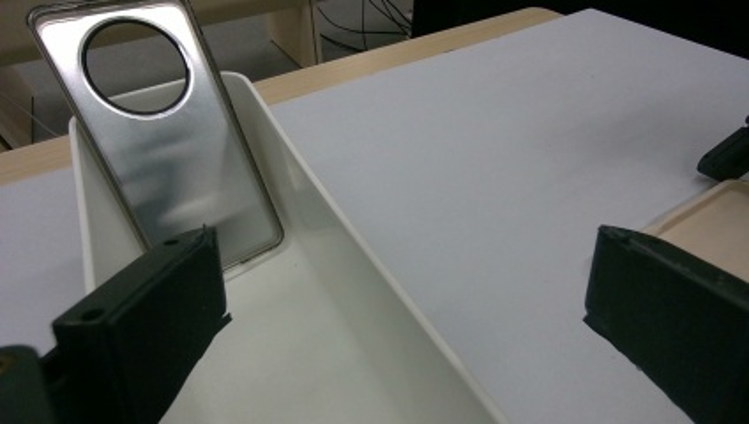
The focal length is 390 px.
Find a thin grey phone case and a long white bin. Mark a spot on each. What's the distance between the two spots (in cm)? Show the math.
Thin grey phone case: at (172, 154), depth ≈ 22.5 cm
Long white bin: at (329, 354), depth ≈ 21.1 cm
Gap across the image ≈ 14.7 cm
Depth gap = 22.5 - 21.1 = 1.4 cm
Total distance = √(gap across the image² + depth gap²) = √(14.7² + 1.4²) = 14.8 cm
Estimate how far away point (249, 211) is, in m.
0.249
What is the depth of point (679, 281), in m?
0.067
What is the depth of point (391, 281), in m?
0.132
